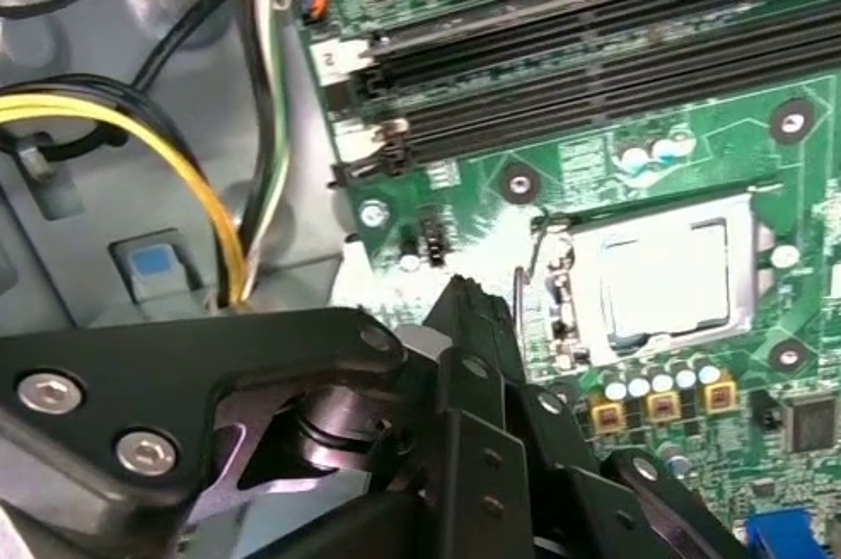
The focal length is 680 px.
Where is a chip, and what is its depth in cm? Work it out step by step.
Location: (814, 416)
Opposite edges: (785, 424), (836, 424)
Size in pixels = 836 - 785 = 51 px
Real size ~ 1.7 cm
Distance from the camera = focal length * real size / size in pixels = 680 * 1.7 / 51 = 22.7 cm
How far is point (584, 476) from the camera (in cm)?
10.1
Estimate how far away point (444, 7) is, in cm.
17.4
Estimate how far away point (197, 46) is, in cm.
19.1
